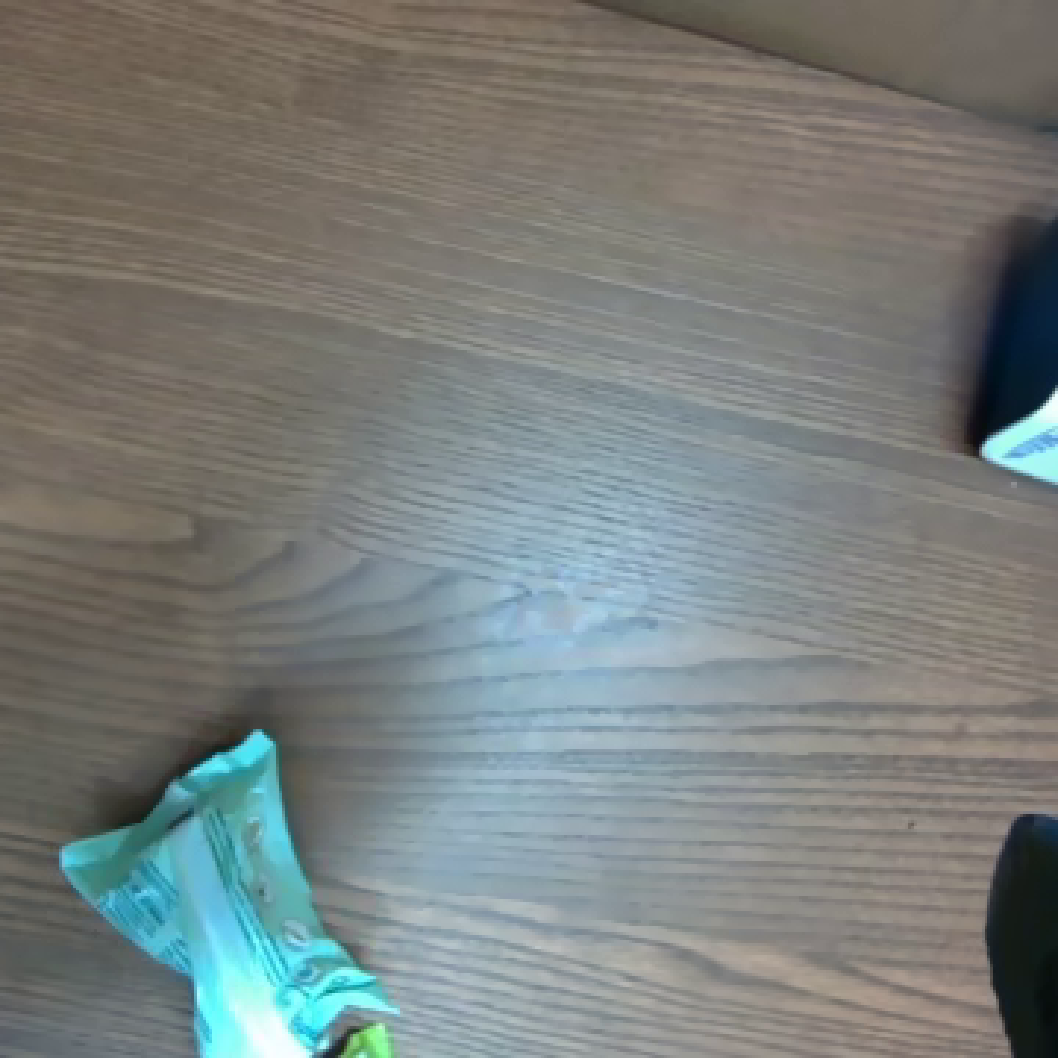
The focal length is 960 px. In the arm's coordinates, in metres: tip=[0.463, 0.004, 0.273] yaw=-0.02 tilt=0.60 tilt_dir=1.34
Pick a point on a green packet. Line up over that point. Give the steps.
Green packet: pixel (192, 880)
Spot straight below the gripper: (364, 710)
Offset right in the image ≈ -0.057 m
Offset up in the image ≈ -0.053 m
Image right, in the arm's axes = (cos(yaw), sin(yaw)) = (cos(-0.02), sin(-0.02)) = (1.000, -0.020)
Image up, in the arm's axes = (-sin(yaw), cos(yaw)) = (0.020, 1.000)
Move = offset right * image right + offset up * image up = -0.057 * (1.000, -0.020) + (-0.053) * (0.020, 1.000) = (-0.058, -0.052) m
Goal = tip + move = (0.463, 0.004) + (-0.058, -0.052) = (0.405, -0.048) m
Length of the move = sqrt((-0.058)^2 + (-0.052)^2) = 0.078 m
Already lined up (within 0.02 m)? 0.078 >= 0.02, so no
